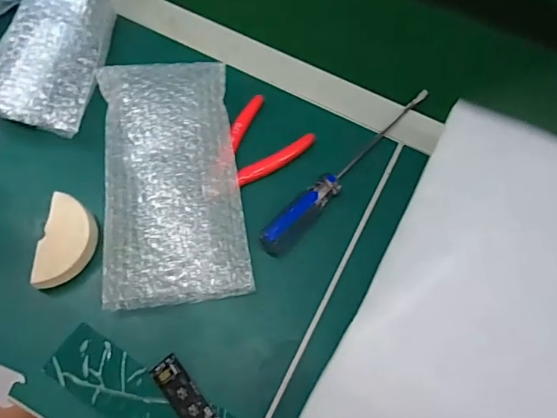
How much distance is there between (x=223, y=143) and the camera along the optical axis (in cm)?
42.5

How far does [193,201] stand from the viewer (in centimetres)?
39.4

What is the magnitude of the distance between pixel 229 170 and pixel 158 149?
0.209 feet

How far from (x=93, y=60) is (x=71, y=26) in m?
0.035

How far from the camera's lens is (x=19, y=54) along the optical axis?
0.428 m

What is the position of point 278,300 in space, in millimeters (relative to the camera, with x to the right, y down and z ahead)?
(0, 76, 406)

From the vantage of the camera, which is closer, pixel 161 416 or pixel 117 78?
pixel 161 416

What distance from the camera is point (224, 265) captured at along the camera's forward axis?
0.391m

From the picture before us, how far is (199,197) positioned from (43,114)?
0.545ft

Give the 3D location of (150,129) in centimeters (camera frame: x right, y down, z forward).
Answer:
(-10.8, -6.7, 40.4)

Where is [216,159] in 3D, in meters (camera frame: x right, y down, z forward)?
(-0.054, -0.043, 0.416)

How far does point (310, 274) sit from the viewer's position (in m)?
0.413

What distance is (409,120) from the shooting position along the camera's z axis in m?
0.475

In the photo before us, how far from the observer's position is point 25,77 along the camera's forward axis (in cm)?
42.9

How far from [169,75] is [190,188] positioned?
10.8 centimetres

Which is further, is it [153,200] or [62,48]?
[62,48]

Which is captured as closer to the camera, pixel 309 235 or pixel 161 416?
pixel 161 416

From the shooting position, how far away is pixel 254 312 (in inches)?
15.98

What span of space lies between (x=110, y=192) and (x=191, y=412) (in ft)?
0.609

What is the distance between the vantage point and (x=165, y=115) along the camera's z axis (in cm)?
41.0

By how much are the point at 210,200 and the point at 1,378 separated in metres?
0.206
